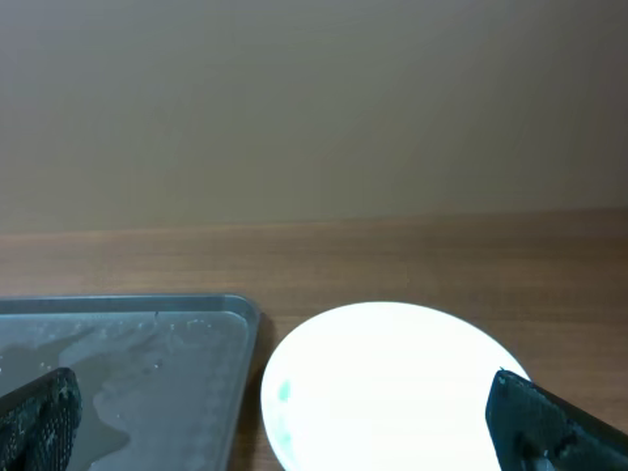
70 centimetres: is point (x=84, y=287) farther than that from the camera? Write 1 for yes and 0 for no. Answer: 0
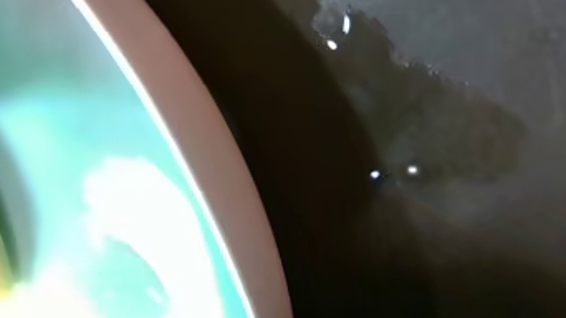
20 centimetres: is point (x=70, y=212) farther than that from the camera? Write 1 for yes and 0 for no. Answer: 0
